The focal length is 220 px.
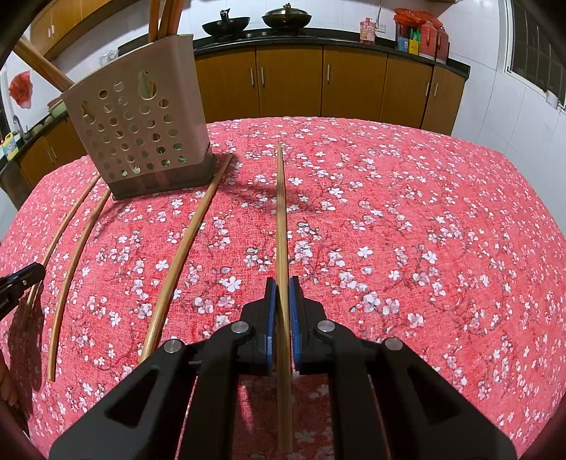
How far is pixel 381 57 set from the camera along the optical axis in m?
0.902

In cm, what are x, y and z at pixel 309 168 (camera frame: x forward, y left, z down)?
(21.1, -2.6, -6.1)

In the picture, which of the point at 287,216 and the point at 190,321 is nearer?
the point at 190,321

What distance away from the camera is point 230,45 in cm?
84.1

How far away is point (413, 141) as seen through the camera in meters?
0.268

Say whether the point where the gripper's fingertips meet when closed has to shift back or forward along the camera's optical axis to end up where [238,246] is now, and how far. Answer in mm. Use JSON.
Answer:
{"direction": "forward", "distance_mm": 22}

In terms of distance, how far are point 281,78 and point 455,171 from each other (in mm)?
1146

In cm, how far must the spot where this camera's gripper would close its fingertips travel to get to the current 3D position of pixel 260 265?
2.3

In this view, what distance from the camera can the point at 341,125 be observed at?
0.285 m

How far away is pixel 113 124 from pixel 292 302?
0.201 meters

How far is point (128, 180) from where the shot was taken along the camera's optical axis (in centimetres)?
18.2

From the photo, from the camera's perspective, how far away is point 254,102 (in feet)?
3.709

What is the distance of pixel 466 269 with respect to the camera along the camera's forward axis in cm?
12.7

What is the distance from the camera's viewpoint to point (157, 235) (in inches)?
6.26

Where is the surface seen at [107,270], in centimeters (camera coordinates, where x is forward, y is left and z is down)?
(13.6, 14.6, 3.4)

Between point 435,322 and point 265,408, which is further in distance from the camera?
point 435,322

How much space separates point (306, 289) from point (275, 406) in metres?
0.072

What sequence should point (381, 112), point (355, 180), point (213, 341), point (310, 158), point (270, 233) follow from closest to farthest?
point (213, 341), point (270, 233), point (355, 180), point (310, 158), point (381, 112)

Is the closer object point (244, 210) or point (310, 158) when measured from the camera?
point (244, 210)

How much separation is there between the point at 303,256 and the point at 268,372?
9.1 centimetres

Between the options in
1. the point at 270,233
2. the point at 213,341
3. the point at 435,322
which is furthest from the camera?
the point at 270,233

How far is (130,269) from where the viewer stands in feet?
0.452

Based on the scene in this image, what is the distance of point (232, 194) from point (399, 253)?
14.5 centimetres

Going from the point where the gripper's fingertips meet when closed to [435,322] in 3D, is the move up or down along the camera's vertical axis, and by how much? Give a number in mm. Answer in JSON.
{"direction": "down", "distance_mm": 23}

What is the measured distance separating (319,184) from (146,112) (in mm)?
166

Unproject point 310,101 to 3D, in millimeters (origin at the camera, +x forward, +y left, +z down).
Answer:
(1149, -164, -774)

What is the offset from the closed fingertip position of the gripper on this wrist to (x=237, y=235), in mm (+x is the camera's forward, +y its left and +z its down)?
(29, 34, -33)
